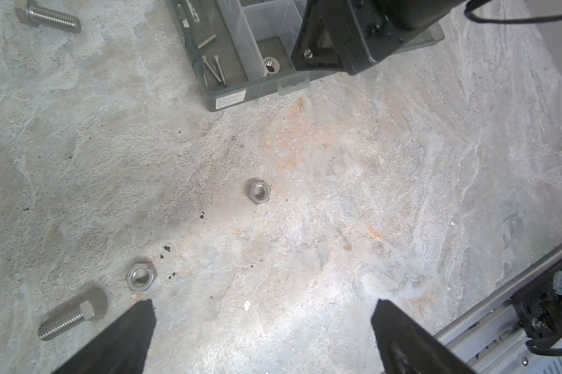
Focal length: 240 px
Would turning the camera to the right make the silver nut near x=141, y=275 drift toward the edge of the frame?
A. no
B. yes
B

If the image were displayed upside down on a monitor, which of the screw near x=33, y=14 or the silver nut near x=141, y=275 would a viewer see further up the screen?
A. the screw
B. the silver nut
B

Shifting my gaze from the screw near x=33, y=14 to the silver nut near x=141, y=275 in this shot, do my eyes move right or left?
A. right
B. left
A

A person stands in front of the camera, facing it. Which of their hands, left or right, is nearer to the screw near x=33, y=14?
A. right
B. left
A

